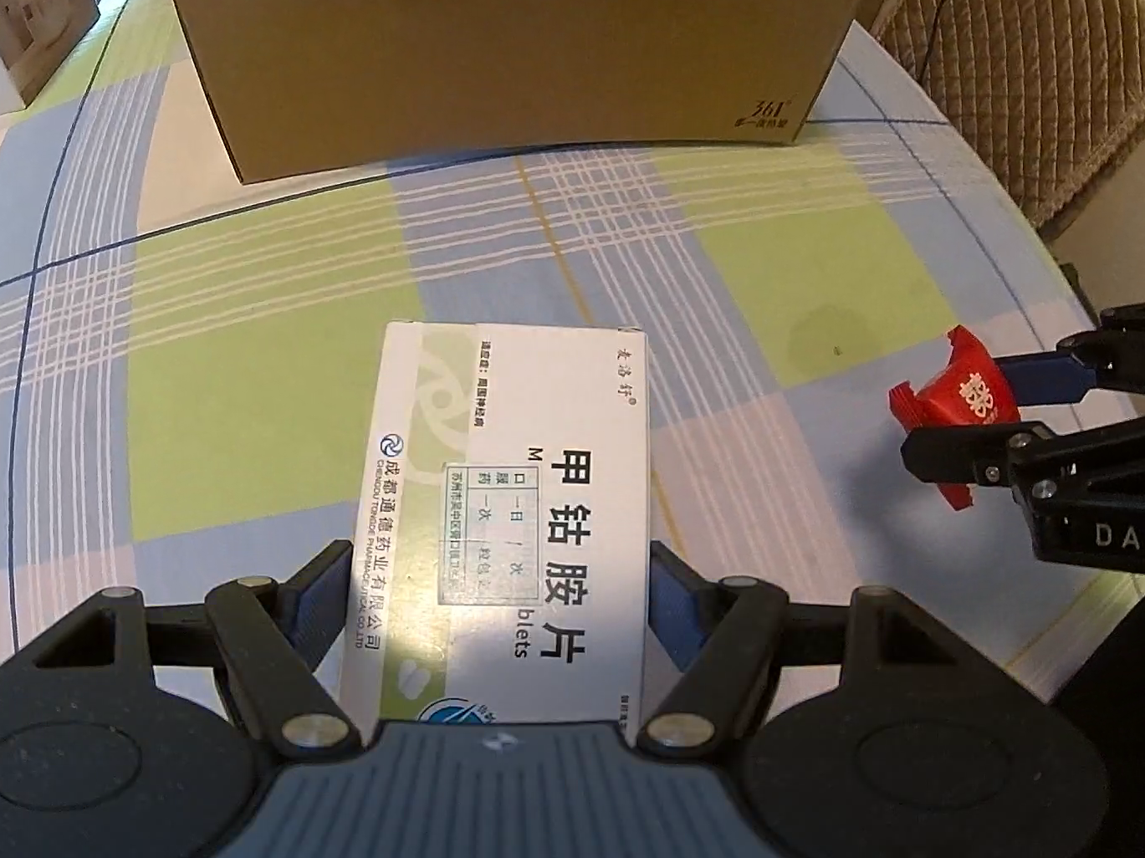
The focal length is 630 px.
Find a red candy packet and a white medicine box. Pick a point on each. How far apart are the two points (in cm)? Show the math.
Red candy packet: at (959, 400), depth ≈ 16.0 cm
White medicine box: at (511, 503), depth ≈ 14.4 cm
Gap in the image plane ≈ 14.7 cm
Depth gap = 16.0 − 14.4 = 1.6 cm
Total distance = √(gap in the image plane² + depth gap²) = √(14.7² + 1.6²) = 14.8 cm
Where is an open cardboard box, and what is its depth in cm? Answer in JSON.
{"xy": [511, 28], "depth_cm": 24.7}
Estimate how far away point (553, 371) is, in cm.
15.6
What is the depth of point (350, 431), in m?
0.252
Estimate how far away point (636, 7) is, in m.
0.242
